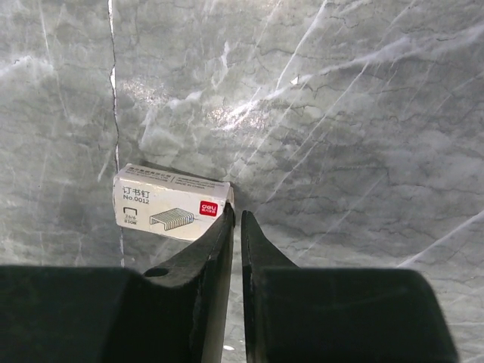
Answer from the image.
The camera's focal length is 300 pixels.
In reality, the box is 3 centimeters wide.
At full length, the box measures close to 6 centimeters.
